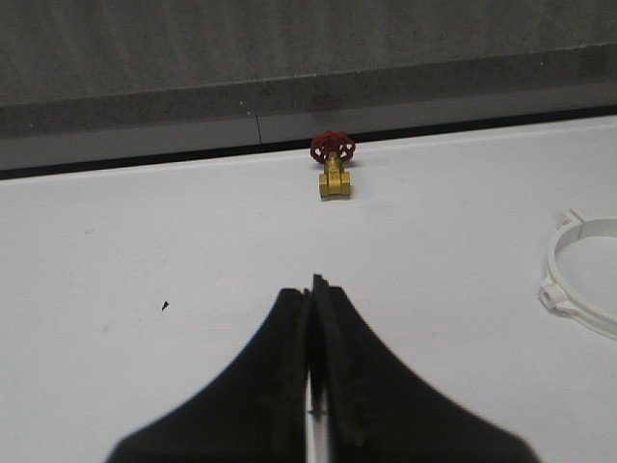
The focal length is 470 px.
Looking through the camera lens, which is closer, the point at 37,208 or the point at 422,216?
the point at 422,216

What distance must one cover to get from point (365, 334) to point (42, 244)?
0.49 m

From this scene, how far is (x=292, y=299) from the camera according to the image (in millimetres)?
117

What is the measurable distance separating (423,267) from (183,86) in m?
0.33

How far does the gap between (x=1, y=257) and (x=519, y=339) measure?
0.49 metres

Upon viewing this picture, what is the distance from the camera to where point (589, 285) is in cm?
39.6

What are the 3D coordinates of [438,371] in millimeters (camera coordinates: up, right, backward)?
(-118, 94, -348)

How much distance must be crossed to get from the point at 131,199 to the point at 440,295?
1.162 ft

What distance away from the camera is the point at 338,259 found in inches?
17.46

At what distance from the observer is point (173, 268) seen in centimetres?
45.4

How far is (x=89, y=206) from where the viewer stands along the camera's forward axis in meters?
0.54

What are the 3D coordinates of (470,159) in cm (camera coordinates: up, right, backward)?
(5.7, 18.4, -54.0)

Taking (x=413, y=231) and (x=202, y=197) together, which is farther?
(x=202, y=197)

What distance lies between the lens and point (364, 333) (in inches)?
3.81

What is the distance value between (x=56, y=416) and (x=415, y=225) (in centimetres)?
34.2

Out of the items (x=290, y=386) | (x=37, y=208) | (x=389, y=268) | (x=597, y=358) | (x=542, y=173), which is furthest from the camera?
(x=37, y=208)

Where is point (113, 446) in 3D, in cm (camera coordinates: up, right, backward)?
(-16.3, -13.5, -32.9)

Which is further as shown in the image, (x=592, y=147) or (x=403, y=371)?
(x=592, y=147)

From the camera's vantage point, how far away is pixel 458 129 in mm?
593

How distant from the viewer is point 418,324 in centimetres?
38.0

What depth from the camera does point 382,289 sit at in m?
0.41

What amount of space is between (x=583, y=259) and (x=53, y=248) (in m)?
0.51

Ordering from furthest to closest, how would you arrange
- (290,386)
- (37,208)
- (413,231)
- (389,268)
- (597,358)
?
(37,208) → (413,231) → (389,268) → (597,358) → (290,386)
